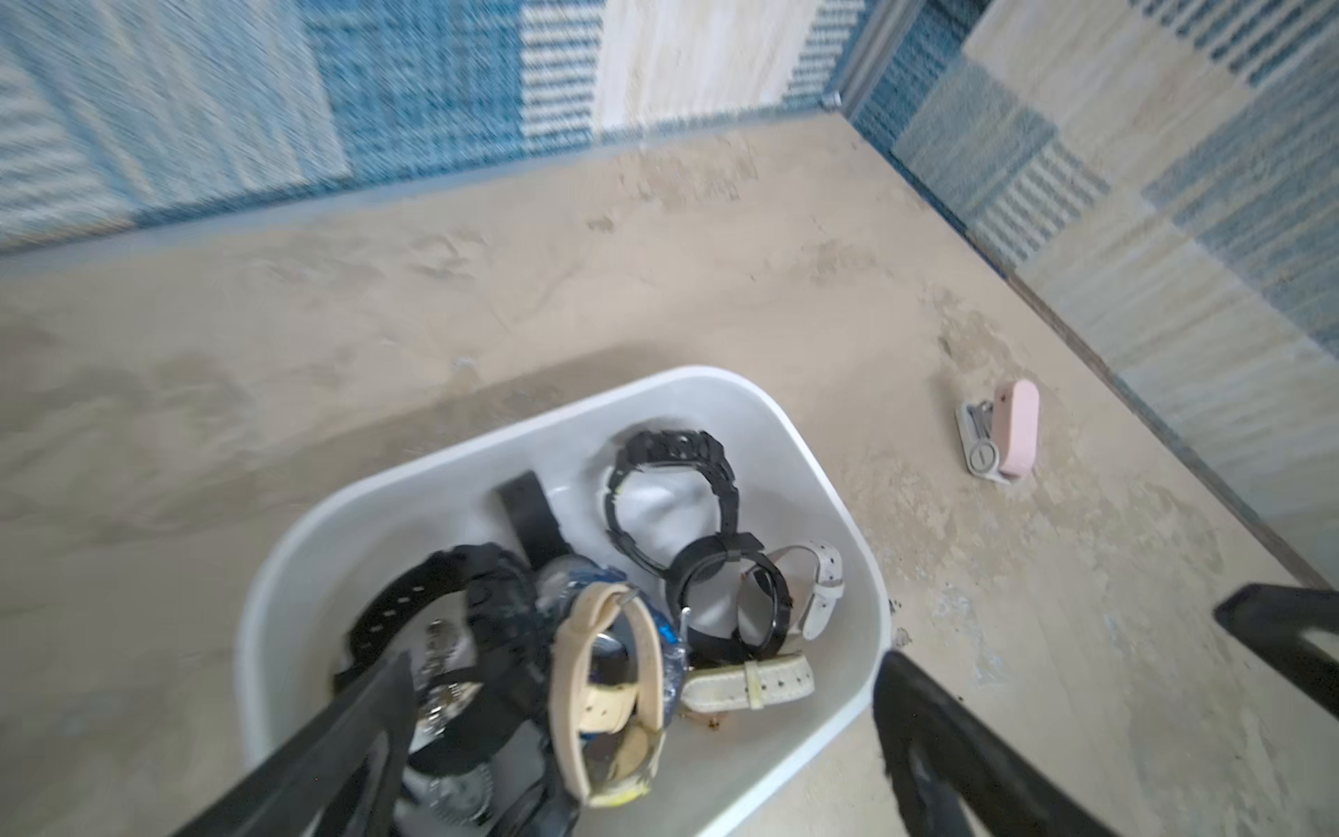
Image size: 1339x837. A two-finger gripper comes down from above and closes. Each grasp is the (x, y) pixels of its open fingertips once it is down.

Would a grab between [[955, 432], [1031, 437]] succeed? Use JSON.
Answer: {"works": true}

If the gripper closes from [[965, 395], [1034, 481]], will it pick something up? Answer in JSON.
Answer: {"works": true}

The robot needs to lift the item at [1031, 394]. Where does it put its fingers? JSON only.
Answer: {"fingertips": [[969, 388], [1023, 492]]}

